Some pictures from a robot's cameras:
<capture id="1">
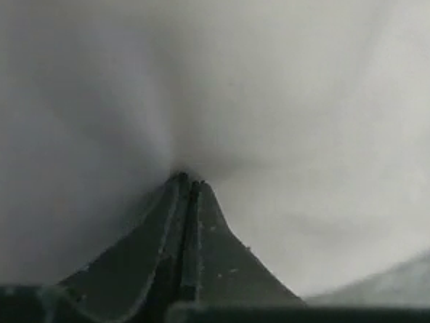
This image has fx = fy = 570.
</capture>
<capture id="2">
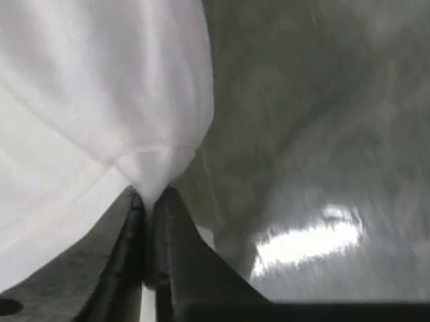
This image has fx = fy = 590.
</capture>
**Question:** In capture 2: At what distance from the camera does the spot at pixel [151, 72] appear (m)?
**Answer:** Around 0.199 m

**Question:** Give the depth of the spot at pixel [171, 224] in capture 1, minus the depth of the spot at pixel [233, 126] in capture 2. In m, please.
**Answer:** -0.090 m

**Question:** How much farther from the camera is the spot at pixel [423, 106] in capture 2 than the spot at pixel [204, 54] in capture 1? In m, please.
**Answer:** 0.039 m

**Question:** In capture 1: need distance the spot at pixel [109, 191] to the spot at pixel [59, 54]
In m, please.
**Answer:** Around 0.042 m

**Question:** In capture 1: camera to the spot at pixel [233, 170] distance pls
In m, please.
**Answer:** Around 0.167 m

